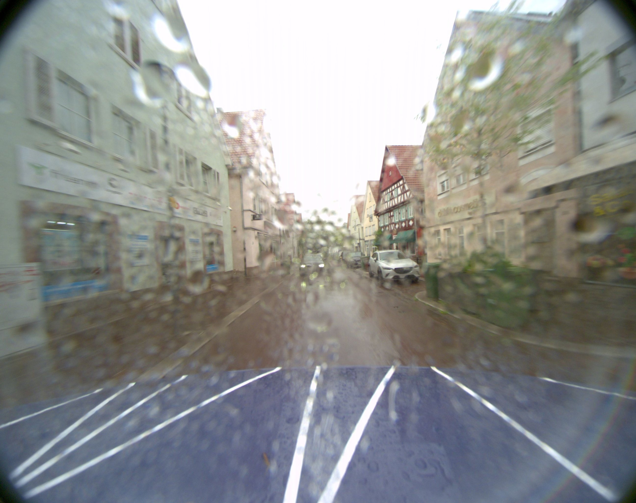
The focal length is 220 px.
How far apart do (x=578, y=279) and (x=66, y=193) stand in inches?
536

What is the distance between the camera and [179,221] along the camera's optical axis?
7979 mm

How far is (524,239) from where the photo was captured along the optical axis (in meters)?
8.63

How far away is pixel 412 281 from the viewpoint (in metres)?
9.61

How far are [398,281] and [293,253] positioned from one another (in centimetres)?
2429

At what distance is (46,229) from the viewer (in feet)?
15.1

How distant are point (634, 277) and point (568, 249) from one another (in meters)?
1.52

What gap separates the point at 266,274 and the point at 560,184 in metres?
16.5

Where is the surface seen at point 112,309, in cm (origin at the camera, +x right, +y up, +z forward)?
(-507, -136, 547)

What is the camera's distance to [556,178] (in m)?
5.46

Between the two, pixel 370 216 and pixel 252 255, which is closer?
pixel 252 255

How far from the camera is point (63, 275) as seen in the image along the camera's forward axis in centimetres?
491

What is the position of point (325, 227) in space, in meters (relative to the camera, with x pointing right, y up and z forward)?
(1.86, 8.24, 68.22)

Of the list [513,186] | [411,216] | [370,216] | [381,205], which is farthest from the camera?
[370,216]

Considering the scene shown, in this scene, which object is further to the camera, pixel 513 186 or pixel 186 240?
pixel 513 186

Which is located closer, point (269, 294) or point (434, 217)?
point (269, 294)

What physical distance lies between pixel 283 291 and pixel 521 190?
10.3m

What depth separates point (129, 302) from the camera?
5941 millimetres

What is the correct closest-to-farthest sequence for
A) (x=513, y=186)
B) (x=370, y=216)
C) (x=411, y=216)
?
(x=513, y=186) < (x=411, y=216) < (x=370, y=216)

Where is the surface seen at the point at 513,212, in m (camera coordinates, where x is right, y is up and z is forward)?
(7.76, 1.66, 8.91)

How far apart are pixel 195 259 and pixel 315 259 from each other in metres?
11.0

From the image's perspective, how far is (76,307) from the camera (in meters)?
4.73

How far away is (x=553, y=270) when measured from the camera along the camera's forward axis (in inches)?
342
